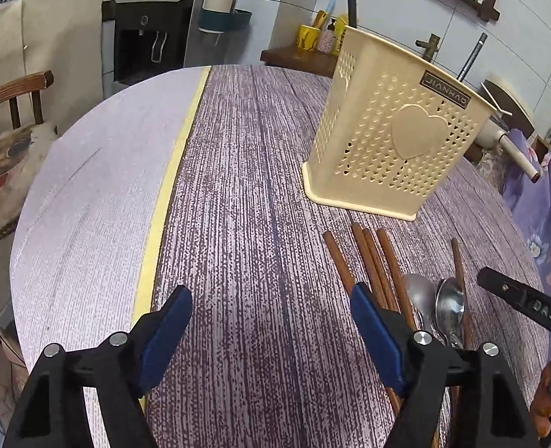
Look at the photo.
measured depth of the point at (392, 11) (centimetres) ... 74
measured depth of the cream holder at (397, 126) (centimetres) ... 17
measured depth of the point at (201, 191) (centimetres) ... 21
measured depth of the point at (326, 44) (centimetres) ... 86
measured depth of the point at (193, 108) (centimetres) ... 31
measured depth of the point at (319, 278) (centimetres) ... 18
